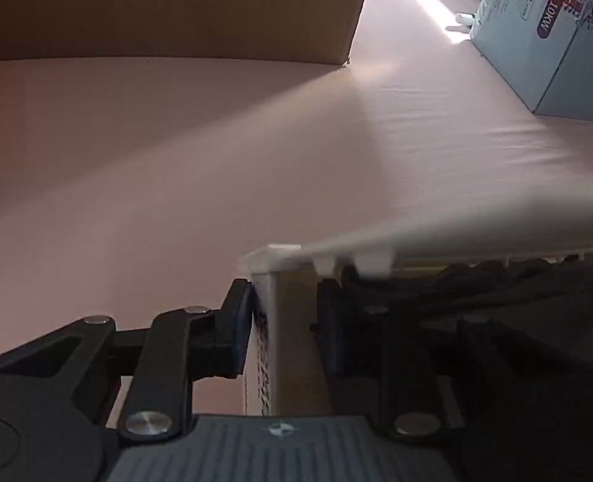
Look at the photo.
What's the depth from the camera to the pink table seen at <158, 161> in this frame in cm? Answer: 33.6
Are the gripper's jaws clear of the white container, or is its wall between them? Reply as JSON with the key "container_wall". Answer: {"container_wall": "between the jaws"}
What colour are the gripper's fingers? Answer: Black
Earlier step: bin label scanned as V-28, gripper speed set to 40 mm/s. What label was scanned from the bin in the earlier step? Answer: V-28
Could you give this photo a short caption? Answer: Gripper grasping a white container's edge
